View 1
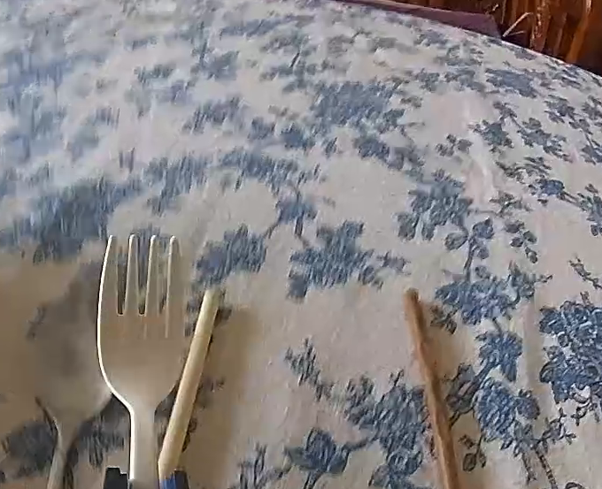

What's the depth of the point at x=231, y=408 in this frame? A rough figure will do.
16 cm
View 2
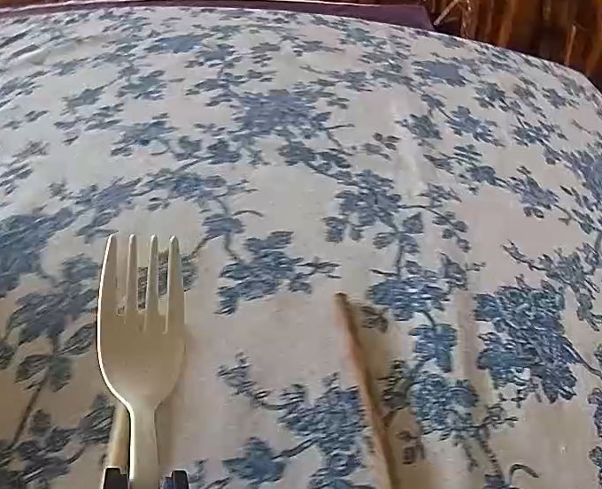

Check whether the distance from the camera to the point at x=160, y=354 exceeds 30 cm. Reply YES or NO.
NO
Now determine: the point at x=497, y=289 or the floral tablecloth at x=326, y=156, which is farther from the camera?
the floral tablecloth at x=326, y=156
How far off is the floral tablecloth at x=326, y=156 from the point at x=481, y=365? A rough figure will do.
15 cm
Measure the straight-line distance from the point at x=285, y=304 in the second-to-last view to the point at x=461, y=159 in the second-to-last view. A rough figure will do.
17 cm
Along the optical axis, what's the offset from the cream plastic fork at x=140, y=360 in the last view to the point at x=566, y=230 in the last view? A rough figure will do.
14 cm
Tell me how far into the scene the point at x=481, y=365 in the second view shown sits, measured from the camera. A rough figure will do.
20 cm
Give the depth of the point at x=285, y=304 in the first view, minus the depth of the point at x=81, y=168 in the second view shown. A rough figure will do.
-8 cm
